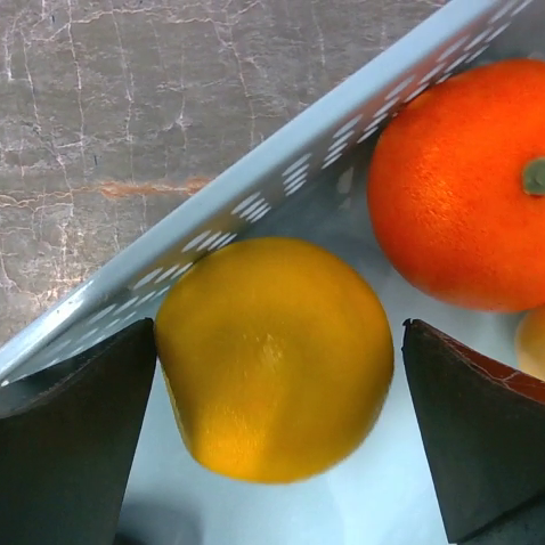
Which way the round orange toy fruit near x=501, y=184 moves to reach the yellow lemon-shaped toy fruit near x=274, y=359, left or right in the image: left.
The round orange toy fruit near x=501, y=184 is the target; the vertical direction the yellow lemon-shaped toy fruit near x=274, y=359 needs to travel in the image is up.
